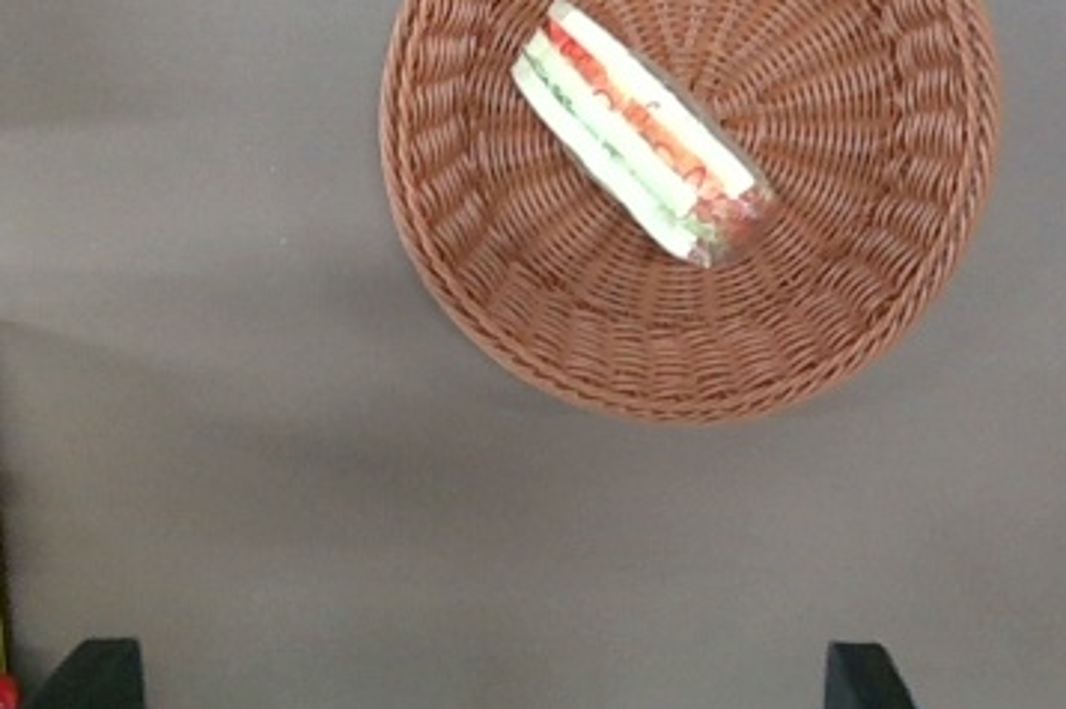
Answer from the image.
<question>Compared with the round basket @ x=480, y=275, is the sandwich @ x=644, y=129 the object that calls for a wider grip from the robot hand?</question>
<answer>no</answer>
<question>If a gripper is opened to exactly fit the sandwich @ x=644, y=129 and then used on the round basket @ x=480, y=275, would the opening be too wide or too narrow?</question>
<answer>too narrow</answer>
